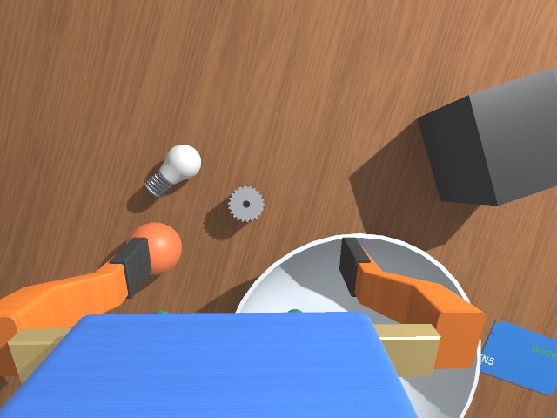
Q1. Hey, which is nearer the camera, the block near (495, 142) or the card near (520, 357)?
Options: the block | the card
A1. the block

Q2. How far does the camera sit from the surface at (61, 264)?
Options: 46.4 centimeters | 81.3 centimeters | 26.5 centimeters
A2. 26.5 centimeters

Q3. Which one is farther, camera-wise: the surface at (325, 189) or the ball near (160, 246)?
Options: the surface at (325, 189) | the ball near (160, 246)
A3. the surface at (325, 189)

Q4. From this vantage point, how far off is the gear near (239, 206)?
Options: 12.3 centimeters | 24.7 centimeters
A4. 24.7 centimeters

